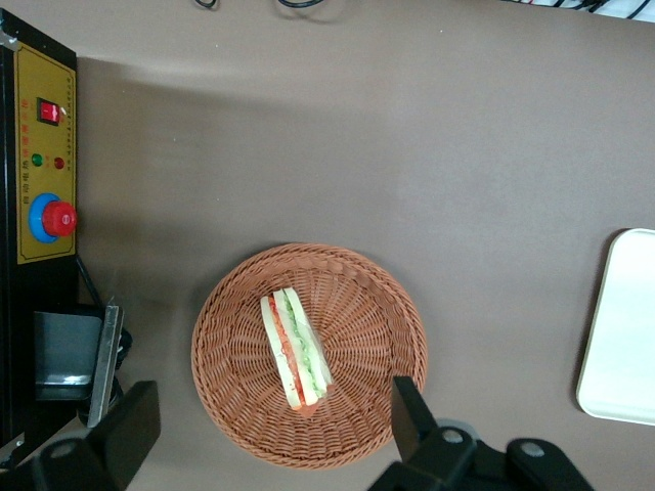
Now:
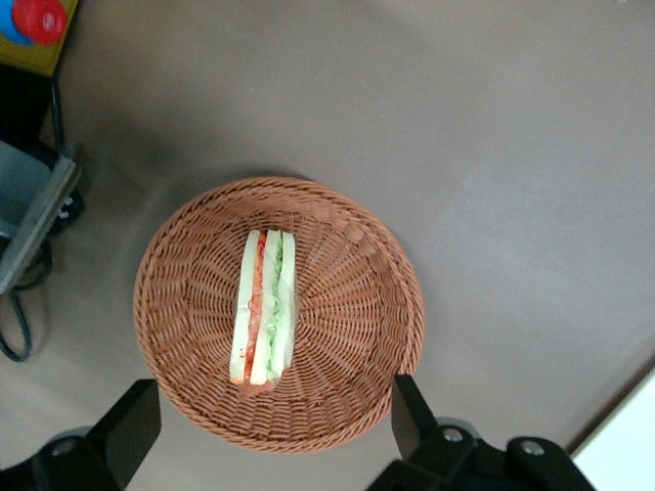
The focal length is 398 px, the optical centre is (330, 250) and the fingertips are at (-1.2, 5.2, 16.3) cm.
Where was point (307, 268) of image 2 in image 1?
[314, 307]
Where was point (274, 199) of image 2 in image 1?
[268, 268]
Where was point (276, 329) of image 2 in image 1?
[309, 359]
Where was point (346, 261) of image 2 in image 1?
[340, 289]
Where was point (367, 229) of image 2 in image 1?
[342, 259]
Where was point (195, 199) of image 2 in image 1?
[212, 293]
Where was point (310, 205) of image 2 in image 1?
[295, 260]
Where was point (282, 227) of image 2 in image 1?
[282, 285]
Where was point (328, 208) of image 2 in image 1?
[307, 257]
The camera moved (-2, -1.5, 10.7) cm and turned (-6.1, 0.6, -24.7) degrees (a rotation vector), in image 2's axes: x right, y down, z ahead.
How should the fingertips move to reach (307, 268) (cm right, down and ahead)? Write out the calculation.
Same point in image 1: (314, 307)
Lens distortion: small
Without the rotation = (314, 307) rotated by (6.1, -0.6, 24.7) degrees = (297, 253)
Shift in y = 253 - 268 = -15 px
Pixels from centre = 253 - 250 = 3 px
Depth = (focal length · move down - pixels from centre · move ahead) / shift = (398 · (-1.5) - 3 · 10.7) / (-15) = (-597 - 32.1) / (-15) = -629.1 / (-15) = 41.9 cm
Right of the camera = (x - centre x) · depth / focal length = (307 - 330) · 41.9 / 398 = -2.4 cm
Down from the camera = (y - centre y) · depth / focal length = (268 - 250) · 41.9 / 398 = 1.9 cm
From the fingertips = (right, down, depth) - fingertips = (-2.4, 1.9, 41.9) - (-1.2, 5.2, 16.3) = (-1.2, -3.3, 25.6) cm
Between the fingers? no
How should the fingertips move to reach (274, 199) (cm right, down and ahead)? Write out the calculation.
Same point in image 1: (268, 268)
Lens distortion: small
Without the rotation = (268, 268) rotated by (6.1, -0.6, 24.7) degrees = (271, 198)
Shift in x = 271 - 274 = -3 px, too small to triangulate
Depth ≈ 38.3 cm
Right of the camera = (x - centre x) · depth / focal length = (274 - 330) · 38.3 / 398 = -5.4 cm
Down from the camera = (y - centre y) · depth / focal length = (199 - 250) · 38.3 / 398 = -4.9 cm
From the fingertips = (right, down, depth) - fingertips = (-5.4, -4.9, 38.3) - (-1.2, 5.2, 16.3) = (-4.2, -10.1, 22.0) cm
Between the fingers? no
